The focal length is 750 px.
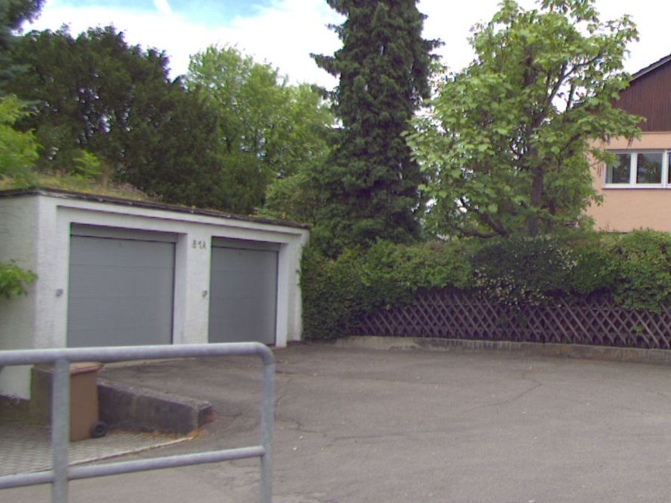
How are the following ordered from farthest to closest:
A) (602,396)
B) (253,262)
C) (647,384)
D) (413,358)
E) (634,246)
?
(253,262), (413,358), (634,246), (647,384), (602,396)

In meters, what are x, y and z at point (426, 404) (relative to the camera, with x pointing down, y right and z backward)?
(1.89, 1.17, -9.57)

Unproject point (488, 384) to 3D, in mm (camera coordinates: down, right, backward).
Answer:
(1825, 2177, -10483)

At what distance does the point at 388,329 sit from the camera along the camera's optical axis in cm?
1576

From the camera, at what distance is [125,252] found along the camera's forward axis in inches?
518

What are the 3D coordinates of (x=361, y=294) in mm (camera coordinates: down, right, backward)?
(866, 578, -15741)

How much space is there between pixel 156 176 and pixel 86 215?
43.9ft

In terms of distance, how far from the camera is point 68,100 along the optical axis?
24524mm

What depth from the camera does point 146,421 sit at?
10.1 metres

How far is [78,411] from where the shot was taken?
10.0 meters

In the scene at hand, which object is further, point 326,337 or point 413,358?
point 326,337

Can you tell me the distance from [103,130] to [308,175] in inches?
388

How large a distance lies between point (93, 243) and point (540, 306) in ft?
25.3

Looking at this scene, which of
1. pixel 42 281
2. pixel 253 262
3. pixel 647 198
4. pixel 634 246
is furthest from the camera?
pixel 647 198

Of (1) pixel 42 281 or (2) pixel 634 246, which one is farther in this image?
(2) pixel 634 246

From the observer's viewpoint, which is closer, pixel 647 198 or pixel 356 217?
pixel 356 217

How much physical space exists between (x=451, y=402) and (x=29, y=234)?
20.9ft

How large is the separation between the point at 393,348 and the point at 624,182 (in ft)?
39.3

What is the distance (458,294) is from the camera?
14794mm

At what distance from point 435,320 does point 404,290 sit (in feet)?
2.85

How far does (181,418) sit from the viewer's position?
9.84 metres

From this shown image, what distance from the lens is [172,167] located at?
84.4ft

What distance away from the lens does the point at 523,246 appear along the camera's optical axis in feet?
45.3
